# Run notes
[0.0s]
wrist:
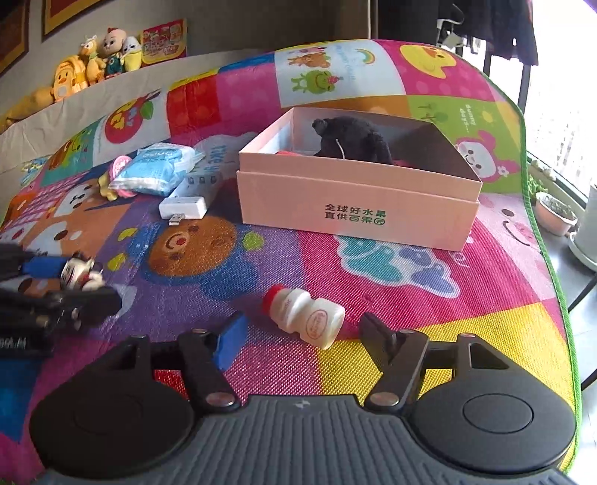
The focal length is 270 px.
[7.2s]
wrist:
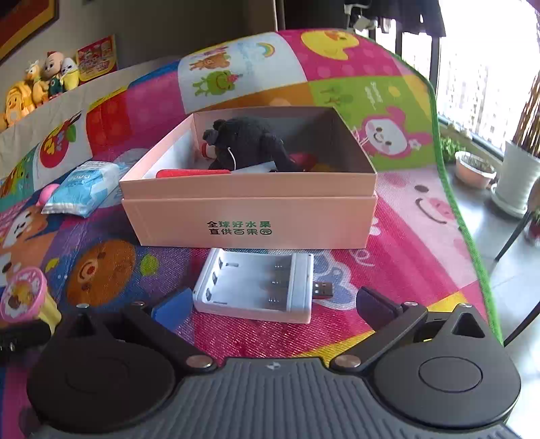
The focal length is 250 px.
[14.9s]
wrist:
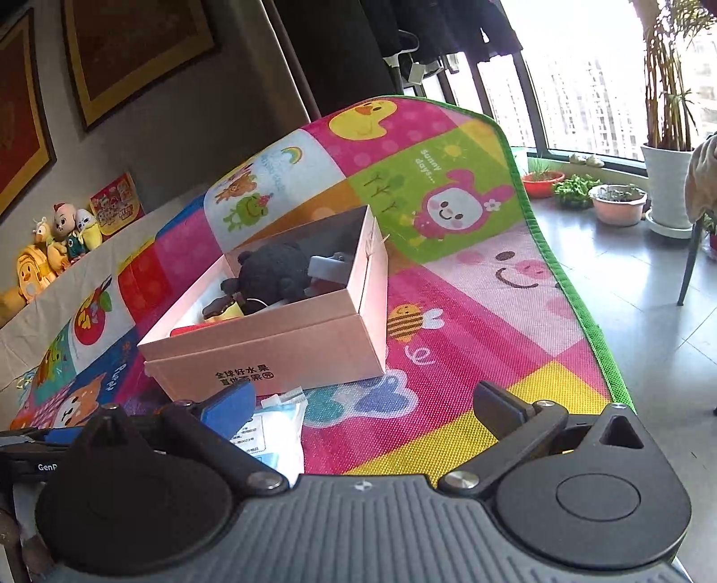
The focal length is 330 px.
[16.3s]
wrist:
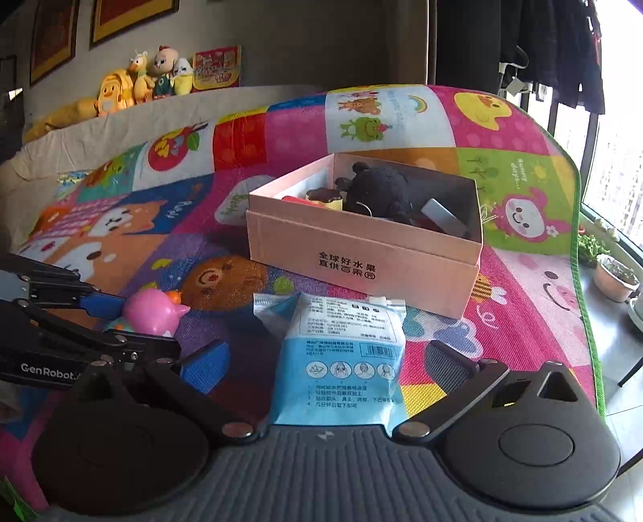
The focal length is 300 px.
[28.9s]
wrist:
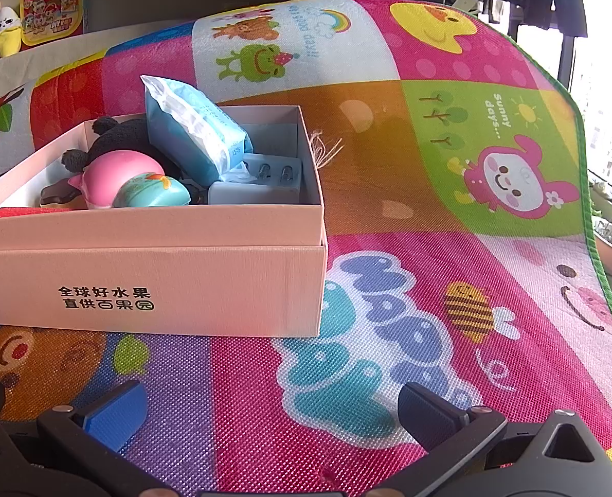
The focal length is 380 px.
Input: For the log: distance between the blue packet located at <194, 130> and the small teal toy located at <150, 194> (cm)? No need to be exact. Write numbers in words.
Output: five centimetres
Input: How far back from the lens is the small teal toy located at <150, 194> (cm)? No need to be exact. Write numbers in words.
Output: eighteen centimetres
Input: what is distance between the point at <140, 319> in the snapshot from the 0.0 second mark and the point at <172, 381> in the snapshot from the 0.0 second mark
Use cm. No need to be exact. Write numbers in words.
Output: seven centimetres
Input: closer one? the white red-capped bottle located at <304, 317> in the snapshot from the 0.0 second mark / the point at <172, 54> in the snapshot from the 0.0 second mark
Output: the white red-capped bottle located at <304, 317> in the snapshot from the 0.0 second mark
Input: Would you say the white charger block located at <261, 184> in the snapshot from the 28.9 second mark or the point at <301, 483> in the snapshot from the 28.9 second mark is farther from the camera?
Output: the white charger block located at <261, 184> in the snapshot from the 28.9 second mark
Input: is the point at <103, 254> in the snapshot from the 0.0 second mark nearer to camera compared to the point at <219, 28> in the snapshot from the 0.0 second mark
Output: yes
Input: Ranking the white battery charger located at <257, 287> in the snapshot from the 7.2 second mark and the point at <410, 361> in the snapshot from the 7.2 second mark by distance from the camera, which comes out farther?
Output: the white battery charger located at <257, 287> in the snapshot from the 7.2 second mark
